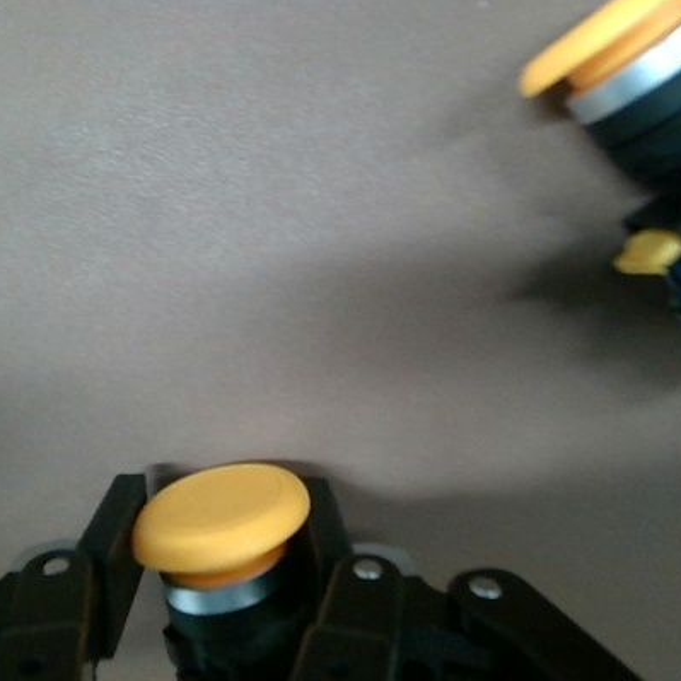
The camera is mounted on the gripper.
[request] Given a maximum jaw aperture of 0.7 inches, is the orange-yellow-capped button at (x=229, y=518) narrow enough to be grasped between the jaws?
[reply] No.
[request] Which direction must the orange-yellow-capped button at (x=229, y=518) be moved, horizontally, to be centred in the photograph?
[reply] Right.
